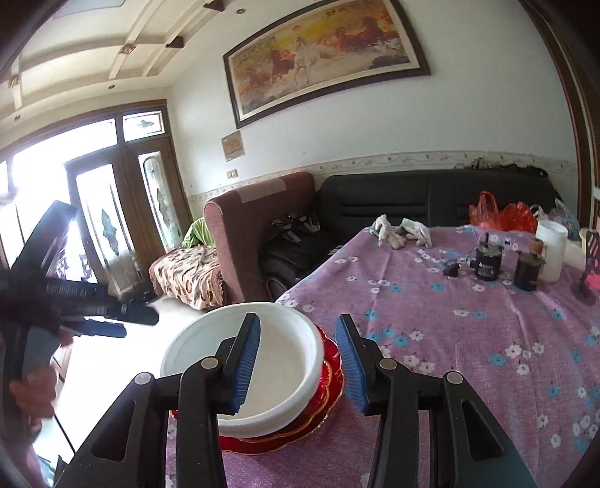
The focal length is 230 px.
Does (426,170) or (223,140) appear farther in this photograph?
(223,140)

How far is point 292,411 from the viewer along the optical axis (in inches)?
5.50

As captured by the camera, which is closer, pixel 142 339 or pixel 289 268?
pixel 289 268

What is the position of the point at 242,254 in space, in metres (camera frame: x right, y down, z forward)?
(-0.329, -0.028, 1.382)

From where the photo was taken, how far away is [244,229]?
1.348 metres

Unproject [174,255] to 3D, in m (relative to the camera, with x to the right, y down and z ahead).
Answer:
(-1.376, -0.047, 2.358)

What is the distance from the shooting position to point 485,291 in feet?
1.012

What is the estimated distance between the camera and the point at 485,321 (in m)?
0.251

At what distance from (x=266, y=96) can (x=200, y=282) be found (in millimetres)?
1782

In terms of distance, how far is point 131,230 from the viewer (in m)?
2.386

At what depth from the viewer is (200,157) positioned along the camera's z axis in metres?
2.617

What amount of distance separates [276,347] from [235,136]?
2498 millimetres

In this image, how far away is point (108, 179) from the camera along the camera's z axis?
204.8 centimetres

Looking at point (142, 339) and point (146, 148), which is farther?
point (146, 148)

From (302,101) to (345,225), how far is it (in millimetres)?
1144

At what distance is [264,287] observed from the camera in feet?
5.086

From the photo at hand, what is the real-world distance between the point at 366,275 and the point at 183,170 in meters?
3.325
